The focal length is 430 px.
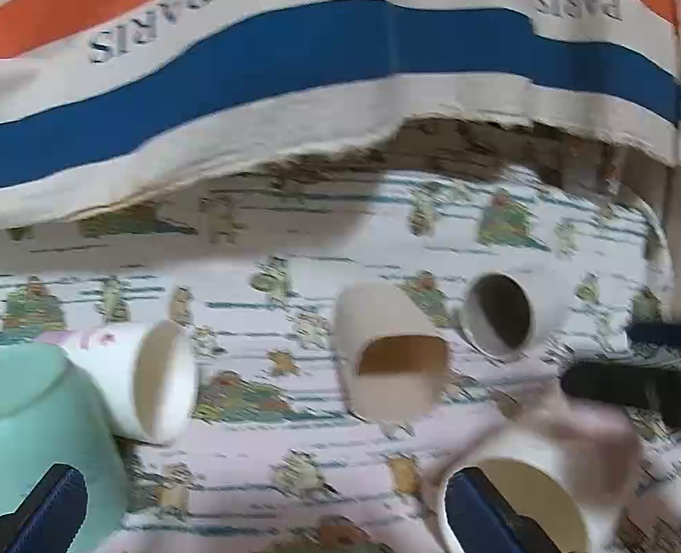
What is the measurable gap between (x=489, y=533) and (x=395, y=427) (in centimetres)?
20.5

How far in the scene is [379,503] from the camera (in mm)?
214

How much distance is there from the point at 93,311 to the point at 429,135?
0.46 m

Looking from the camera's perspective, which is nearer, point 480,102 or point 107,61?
point 107,61

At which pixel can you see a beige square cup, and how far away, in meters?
[391,359], 0.332 meters

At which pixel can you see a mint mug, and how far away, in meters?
[21,429], 0.129 meters

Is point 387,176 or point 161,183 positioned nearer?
point 161,183

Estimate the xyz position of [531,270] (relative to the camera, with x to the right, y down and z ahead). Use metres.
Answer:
(0.192, -0.012, 0.402)

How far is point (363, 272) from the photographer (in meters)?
0.42

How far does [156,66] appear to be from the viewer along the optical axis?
27.9 centimetres

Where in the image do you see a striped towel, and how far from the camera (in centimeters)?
[195,53], 26.3 centimeters

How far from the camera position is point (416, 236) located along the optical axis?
16.76 inches

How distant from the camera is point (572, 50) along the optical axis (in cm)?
40.7

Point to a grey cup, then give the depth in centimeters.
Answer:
(503, 314), 42.9 centimeters

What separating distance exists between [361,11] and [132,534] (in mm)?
354

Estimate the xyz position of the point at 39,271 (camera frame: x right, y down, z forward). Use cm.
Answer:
(-28.3, -1.5, 33.6)

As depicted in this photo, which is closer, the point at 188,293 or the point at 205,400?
the point at 205,400

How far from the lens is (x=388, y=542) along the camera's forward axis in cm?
18.7

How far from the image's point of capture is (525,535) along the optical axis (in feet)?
0.24

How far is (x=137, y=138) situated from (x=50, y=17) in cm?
16.7

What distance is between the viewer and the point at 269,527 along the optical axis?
19.0 centimetres

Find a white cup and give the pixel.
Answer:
(140, 378)
